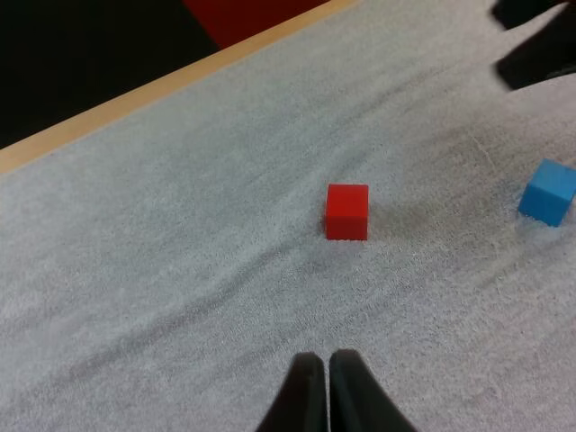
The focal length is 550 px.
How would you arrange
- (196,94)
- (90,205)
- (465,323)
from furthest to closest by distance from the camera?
1. (196,94)
2. (90,205)
3. (465,323)

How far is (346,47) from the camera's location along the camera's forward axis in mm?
734

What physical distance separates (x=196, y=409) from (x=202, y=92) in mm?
412

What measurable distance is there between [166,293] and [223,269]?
57mm

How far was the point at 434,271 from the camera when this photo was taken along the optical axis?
1.648 ft

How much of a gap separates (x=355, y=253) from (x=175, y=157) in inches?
9.66

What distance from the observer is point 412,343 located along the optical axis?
0.460 m

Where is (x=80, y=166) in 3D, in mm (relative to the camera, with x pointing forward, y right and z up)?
(632, -250, 67)

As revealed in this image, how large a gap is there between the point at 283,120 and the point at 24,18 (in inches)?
18.72

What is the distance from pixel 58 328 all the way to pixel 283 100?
36.2 cm

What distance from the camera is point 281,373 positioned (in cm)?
45.3

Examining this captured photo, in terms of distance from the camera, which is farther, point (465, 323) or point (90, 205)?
point (90, 205)

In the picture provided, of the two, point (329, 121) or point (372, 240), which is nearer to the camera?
point (372, 240)

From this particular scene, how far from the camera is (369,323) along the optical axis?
0.474 m

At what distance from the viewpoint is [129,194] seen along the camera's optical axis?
0.597 meters

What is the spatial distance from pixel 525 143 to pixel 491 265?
170 millimetres

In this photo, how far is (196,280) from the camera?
518 millimetres

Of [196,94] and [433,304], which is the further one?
[196,94]

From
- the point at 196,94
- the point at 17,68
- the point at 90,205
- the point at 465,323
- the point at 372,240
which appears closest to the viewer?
the point at 465,323

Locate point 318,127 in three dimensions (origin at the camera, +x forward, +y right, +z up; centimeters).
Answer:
(64.0, 2.2, 11.5)

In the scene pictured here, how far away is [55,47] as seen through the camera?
84.3 centimetres

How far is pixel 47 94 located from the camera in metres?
0.843

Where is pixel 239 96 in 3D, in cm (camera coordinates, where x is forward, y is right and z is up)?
(68.8, -7.5, 16.2)
